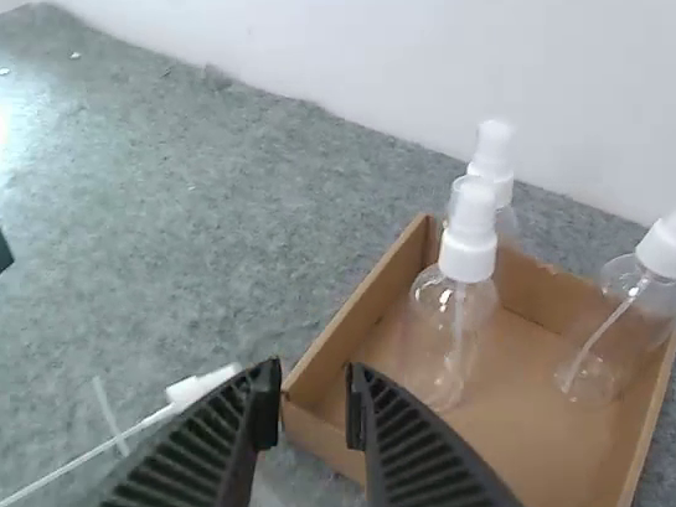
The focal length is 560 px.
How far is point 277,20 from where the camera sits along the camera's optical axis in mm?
464

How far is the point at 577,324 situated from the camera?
31.2 centimetres

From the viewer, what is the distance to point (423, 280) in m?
0.271

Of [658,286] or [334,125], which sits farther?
[334,125]

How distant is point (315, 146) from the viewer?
0.461 meters

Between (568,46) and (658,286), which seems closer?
(658,286)

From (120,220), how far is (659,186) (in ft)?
1.260

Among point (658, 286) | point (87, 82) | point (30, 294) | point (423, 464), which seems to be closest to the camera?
point (423, 464)

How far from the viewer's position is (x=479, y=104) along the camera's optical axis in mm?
426

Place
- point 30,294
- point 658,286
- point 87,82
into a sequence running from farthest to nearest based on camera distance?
point 87,82 → point 30,294 → point 658,286

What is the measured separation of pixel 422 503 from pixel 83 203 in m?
0.391

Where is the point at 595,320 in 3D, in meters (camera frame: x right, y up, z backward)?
(0.133, -0.035, -0.295)

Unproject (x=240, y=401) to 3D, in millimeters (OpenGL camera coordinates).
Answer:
(-20, -31, -116)

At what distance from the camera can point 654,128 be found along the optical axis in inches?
14.90

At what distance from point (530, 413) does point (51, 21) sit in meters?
0.577

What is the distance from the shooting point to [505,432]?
1.011ft

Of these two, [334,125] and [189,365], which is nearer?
[189,365]

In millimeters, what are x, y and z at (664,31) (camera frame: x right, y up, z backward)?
(191, 130, -337)

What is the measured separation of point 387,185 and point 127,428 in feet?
0.818

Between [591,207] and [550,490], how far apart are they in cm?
22.3

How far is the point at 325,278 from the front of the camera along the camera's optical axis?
373 millimetres

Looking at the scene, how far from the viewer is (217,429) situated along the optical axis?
106 millimetres

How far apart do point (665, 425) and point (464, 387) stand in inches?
4.24
